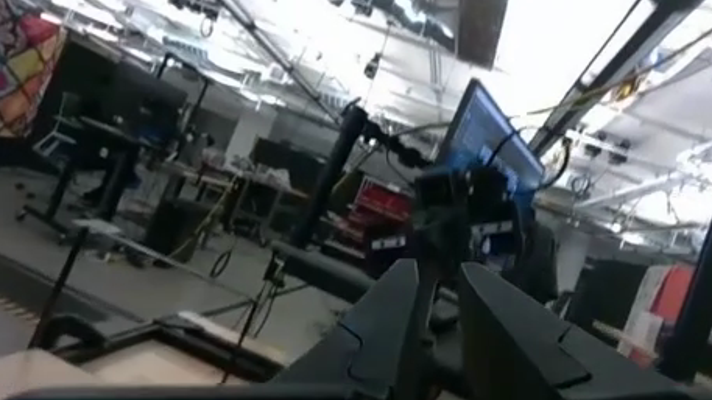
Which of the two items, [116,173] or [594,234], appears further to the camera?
[594,234]

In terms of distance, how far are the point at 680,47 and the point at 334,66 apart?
10.060 feet

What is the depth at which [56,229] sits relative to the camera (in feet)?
13.501

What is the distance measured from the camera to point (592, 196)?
15.887 feet

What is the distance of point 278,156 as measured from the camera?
18.067 ft

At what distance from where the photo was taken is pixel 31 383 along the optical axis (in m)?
0.474

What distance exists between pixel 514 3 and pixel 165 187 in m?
3.459

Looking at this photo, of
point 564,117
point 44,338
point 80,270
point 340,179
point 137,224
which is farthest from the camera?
point 137,224

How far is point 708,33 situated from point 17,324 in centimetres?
429.0

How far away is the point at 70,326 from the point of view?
65.4cm

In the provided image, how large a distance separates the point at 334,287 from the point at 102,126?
11.254 ft

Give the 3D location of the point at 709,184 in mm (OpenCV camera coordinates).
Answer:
(3245, -143, 4364)

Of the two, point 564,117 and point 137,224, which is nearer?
point 564,117

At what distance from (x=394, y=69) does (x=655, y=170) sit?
264.8 centimetres

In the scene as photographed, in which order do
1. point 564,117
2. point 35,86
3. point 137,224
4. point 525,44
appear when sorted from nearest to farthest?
point 525,44, point 564,117, point 137,224, point 35,86

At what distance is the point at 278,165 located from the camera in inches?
216.55

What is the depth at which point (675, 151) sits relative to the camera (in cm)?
435.1

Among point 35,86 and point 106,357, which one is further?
point 35,86

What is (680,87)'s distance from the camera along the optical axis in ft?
12.084

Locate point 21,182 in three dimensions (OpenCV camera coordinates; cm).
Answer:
(-335.4, -17.5, 529.6)

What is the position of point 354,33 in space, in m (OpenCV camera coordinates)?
(-0.007, -1.594, 4.815)

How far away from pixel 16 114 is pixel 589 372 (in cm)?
638.9

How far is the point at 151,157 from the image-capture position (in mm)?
4351
